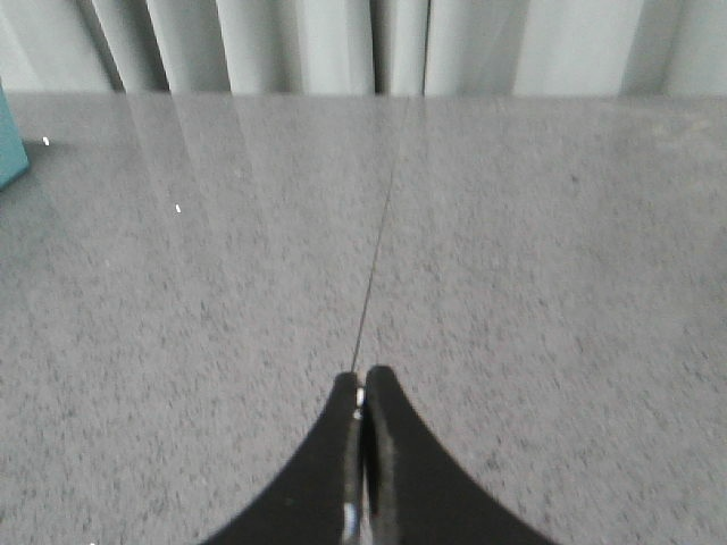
the spot at (527, 383) depth (from camera): 331 mm
3D dist the spot at (160, 408) to the spot at (528, 399): 215 mm
the spot at (720, 152) depth from viewpoint: 527 mm
the spot at (160, 408) depth estimate: 332 mm
viewer distance to the spot at (178, 64): 726 mm
